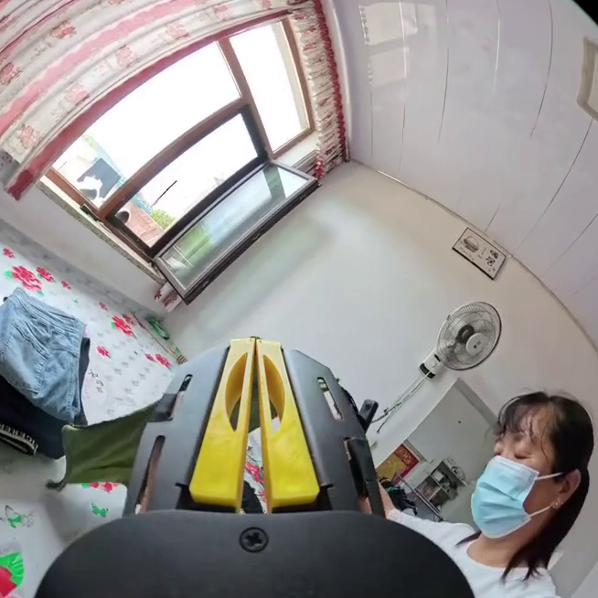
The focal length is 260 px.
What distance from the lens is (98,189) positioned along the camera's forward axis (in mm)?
1370

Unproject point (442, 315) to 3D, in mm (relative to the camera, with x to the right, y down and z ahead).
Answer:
(1030, 88, 1720)

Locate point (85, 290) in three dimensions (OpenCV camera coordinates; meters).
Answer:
(-1.322, -0.108, 1.267)

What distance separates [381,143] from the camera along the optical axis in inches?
84.96

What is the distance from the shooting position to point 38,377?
0.350 m

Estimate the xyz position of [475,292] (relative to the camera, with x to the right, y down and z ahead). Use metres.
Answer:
(1.355, -0.099, 1.763)

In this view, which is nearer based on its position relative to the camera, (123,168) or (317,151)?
(123,168)

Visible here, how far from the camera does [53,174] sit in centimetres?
101.2

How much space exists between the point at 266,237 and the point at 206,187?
676mm

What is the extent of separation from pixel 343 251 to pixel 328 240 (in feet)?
0.519

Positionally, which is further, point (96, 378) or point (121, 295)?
point (121, 295)

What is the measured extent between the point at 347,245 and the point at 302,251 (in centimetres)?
36.0

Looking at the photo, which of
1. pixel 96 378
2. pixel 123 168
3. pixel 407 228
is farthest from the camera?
pixel 407 228

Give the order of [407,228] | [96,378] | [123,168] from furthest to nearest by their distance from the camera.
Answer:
[407,228] > [123,168] > [96,378]

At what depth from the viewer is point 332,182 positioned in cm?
239.1

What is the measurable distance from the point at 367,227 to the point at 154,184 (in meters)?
1.706

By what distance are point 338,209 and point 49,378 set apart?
89.00 inches

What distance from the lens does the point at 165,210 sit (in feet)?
6.121

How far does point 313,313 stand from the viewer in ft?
6.112

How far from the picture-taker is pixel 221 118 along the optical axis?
175.1 centimetres

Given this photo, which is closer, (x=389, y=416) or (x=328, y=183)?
(x=389, y=416)

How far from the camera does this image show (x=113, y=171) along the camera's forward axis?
140.0cm

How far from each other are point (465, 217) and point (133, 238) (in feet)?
8.978
